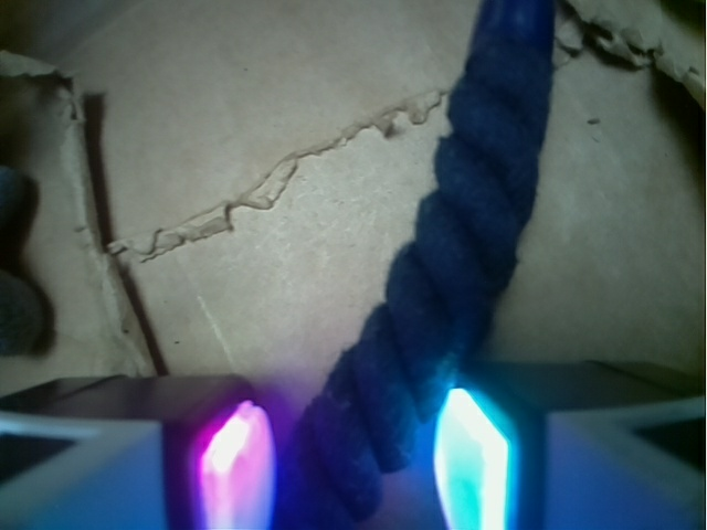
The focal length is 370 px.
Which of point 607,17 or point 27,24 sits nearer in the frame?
point 607,17

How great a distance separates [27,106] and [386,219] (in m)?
0.091

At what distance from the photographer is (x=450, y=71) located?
0.070 meters

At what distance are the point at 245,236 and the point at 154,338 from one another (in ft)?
0.092

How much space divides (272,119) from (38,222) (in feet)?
0.193

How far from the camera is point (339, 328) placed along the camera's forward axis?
6.9 cm

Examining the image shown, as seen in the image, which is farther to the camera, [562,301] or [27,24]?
[27,24]

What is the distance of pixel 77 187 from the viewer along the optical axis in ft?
0.249

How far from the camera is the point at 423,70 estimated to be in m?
0.071

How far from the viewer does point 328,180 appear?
7.2 centimetres

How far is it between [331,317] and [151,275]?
0.039 m

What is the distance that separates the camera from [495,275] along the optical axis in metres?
0.063

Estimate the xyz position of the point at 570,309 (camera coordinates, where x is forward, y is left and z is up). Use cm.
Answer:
(6.3, -4.2, -0.7)

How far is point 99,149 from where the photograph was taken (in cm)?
8.0

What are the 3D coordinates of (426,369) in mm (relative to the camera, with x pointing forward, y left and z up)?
(59, -15, -16)

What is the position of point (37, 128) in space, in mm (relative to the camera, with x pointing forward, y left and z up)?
(80, 71, 34)

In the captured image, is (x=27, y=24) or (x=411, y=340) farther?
(x=27, y=24)

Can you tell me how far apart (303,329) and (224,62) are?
0.060 m

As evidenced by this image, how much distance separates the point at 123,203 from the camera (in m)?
0.077

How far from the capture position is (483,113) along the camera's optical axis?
0.062 metres

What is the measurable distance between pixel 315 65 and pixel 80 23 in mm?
66
